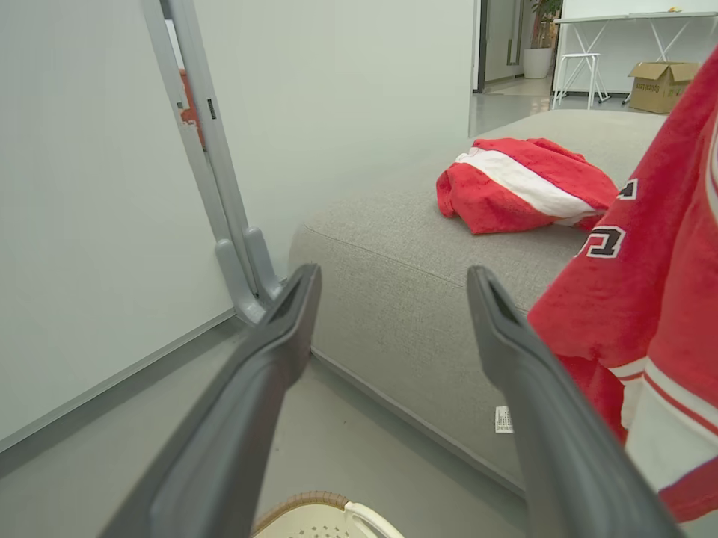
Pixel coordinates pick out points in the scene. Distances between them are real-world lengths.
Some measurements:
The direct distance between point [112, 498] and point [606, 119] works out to 49.6 inches.
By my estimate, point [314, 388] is 27.6 inches from the camera.
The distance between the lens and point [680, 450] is 6.3 inches.
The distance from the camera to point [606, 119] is 33.6 inches.
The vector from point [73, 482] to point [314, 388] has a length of 15.8 inches.
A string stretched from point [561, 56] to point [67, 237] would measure 150.5 inches.
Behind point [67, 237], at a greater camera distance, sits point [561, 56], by 97.4 inches.
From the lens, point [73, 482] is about 23.4 inches away.
